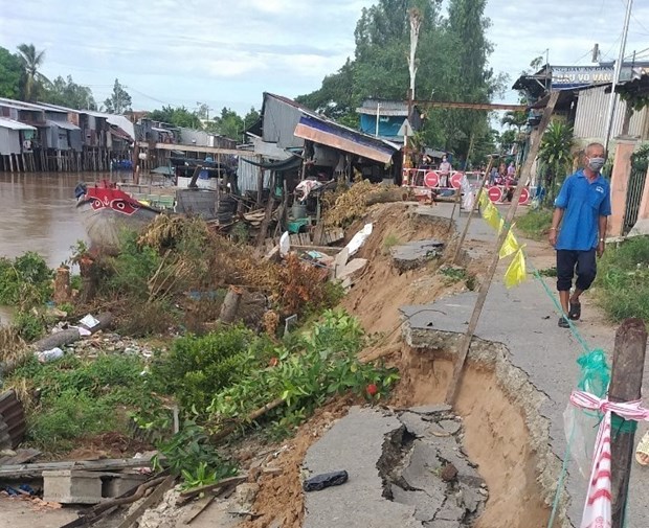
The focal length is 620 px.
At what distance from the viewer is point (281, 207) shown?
1817 centimetres

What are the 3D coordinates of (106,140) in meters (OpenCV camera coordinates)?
(-22.47, -12.72, 64.00)

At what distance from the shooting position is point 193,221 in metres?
15.3

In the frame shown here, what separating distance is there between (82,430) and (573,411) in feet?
23.3

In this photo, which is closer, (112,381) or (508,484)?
(508,484)

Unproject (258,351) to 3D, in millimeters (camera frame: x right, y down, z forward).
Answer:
(-879, 1163, 8219)

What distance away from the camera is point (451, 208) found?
15766 millimetres

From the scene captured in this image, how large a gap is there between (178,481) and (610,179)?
389 inches

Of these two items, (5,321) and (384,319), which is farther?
(5,321)

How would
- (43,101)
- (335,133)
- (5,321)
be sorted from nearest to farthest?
1. (5,321)
2. (335,133)
3. (43,101)

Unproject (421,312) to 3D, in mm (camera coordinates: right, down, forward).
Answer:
(971, 483, 6234)

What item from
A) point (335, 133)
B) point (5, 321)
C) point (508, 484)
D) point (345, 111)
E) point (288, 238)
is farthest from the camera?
point (345, 111)

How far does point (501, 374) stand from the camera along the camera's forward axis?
4.91 m

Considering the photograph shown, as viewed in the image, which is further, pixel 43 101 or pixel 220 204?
pixel 43 101

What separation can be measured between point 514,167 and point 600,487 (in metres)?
28.7

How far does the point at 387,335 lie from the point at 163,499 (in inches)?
121

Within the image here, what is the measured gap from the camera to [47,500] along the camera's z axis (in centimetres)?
649

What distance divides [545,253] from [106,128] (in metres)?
60.5

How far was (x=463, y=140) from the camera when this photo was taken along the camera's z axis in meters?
40.8

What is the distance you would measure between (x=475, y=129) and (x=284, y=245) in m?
26.1

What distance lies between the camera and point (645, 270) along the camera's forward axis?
26.1 feet

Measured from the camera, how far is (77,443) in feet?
25.7

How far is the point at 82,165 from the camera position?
5972cm
